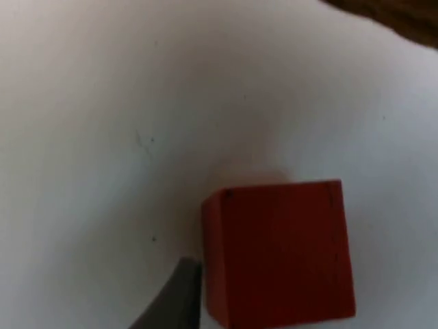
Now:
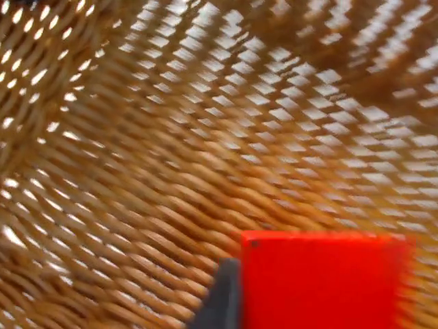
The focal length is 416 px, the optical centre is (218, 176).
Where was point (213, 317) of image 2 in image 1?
on the gripper
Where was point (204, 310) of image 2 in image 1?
on the gripper
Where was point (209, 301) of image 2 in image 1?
on the gripper
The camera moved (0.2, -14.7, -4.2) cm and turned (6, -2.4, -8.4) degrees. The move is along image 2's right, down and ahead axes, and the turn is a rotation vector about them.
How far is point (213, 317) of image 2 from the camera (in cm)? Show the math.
Match in image 1: it moves with the camera, so can't triangulate
Depth by eye ≈ 8.4 cm
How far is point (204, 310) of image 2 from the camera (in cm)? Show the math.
Match in image 1: it moves with the camera, so can't triangulate
Depth by eye ≈ 8.7 cm
